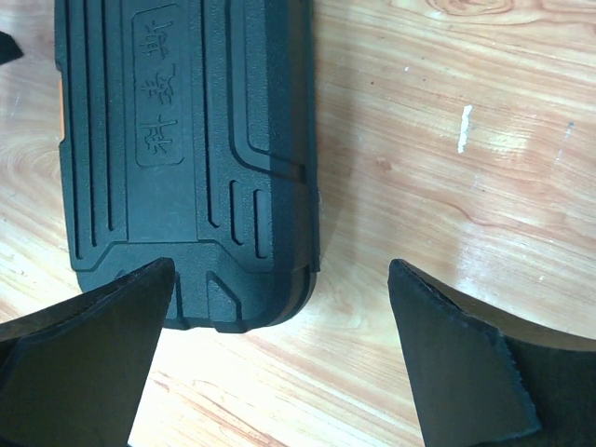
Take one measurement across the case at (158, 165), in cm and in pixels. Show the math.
Actual span ≈ 14.3 cm
Endpoints: (61, 169), (317, 160)
Span in the image = sqrt((317 - 61)^2 + (169 - 160)^2) = 256 px
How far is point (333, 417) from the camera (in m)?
0.227
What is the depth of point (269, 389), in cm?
23.9
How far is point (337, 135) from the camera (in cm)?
22.2
